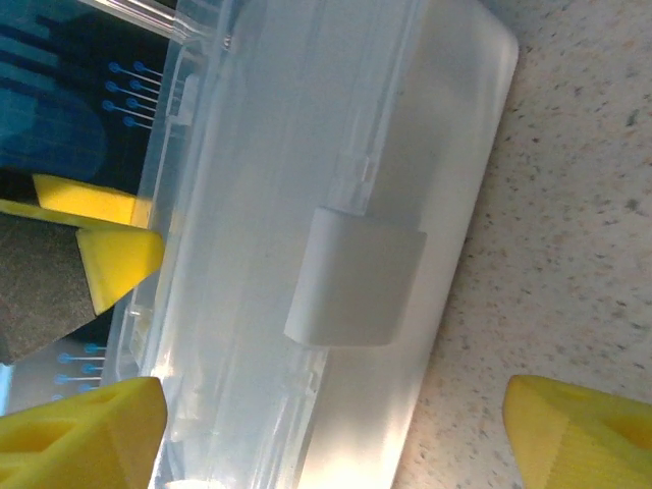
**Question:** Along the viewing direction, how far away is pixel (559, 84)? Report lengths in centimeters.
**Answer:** 16.4 cm

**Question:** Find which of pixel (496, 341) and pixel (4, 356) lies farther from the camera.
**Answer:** pixel (496, 341)

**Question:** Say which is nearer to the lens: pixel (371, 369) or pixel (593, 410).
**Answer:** pixel (593, 410)

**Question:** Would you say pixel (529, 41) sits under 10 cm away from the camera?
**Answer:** nope

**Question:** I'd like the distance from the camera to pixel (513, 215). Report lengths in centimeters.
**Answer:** 17.3 cm

